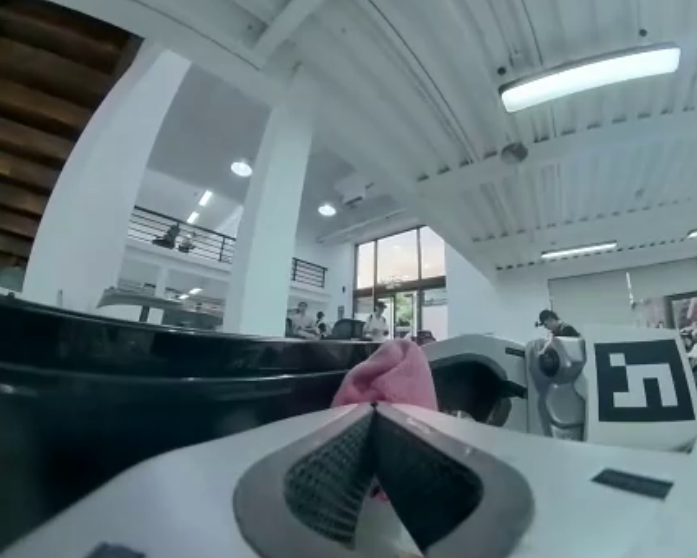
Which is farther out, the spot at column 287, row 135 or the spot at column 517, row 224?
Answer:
spot at column 517, row 224
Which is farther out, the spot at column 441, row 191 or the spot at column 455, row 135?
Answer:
spot at column 441, row 191
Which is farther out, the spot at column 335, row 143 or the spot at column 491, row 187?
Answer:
spot at column 491, row 187
